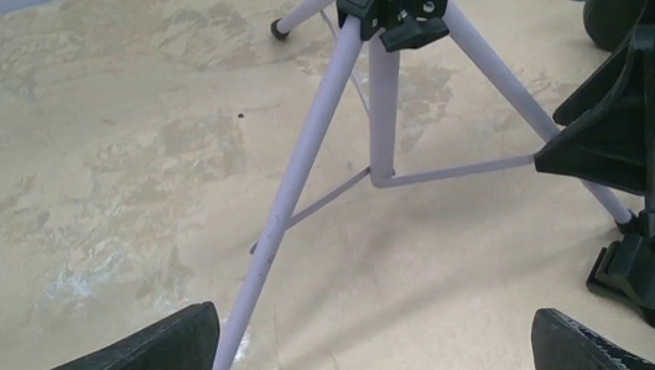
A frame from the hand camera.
Prompt: Give the depth of the spot at x=11, y=8 relative to the camera. (in millimeters) A rough figure will do.
Response: 639 millimeters

Prompt: What's the depth of the spot at x=582, y=208 in this frame, in millimeters? A rough figure will do.
Response: 471 millimeters

Prompt: Give me the range from the camera to the spot at x=78, y=81. (in millimeters) A rough figure will do.
Response: 583 millimeters

Prompt: Camera-to-spot at x=436, y=350 range, in millimeters? A rough figure will do.
Response: 417 millimeters

Prompt: please estimate depth for the spot at x=566, y=245
(in millimeters) A rough figure will do.
Response: 454 millimeters

